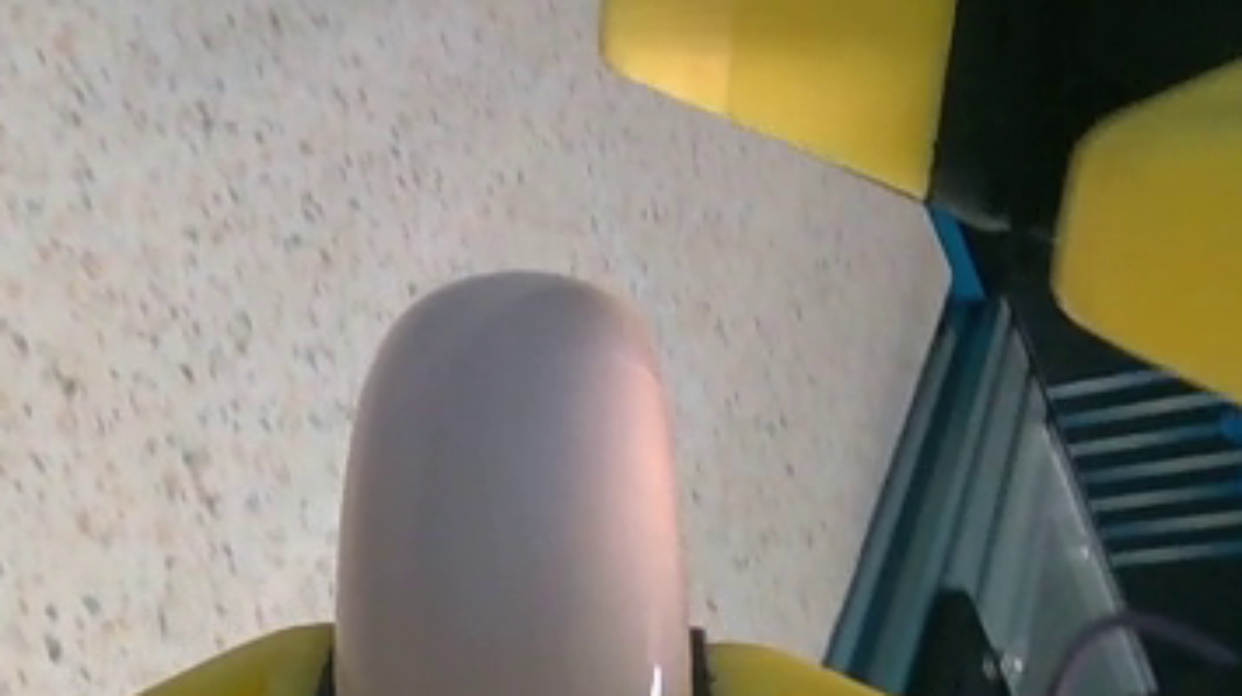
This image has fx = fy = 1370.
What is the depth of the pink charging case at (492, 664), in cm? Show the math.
Physical size: about 2.0 cm
Edges: (334, 664), (690, 664)
Size in pixels = 690 - 334 = 356 px
Depth = focal length * physical size / size in pixels = 1370 * 2.0 / 356 = 7.7 cm
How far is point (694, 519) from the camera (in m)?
0.39
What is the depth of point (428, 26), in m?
0.34
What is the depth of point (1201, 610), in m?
0.72
